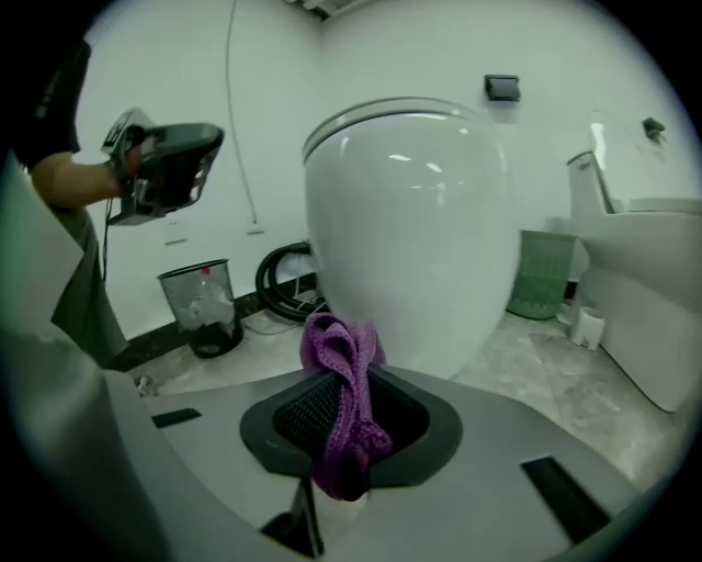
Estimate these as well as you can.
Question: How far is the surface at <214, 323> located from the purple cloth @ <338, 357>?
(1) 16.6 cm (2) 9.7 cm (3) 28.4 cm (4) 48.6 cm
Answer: 4

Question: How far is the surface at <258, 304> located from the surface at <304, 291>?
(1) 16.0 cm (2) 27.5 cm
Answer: 2

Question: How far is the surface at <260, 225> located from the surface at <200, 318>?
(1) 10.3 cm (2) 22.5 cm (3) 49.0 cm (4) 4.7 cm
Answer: 3

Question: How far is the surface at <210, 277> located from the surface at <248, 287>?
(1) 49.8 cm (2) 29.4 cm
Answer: 2

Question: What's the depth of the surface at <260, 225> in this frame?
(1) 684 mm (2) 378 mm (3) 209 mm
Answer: 1

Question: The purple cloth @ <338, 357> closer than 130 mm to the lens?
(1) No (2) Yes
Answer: 2

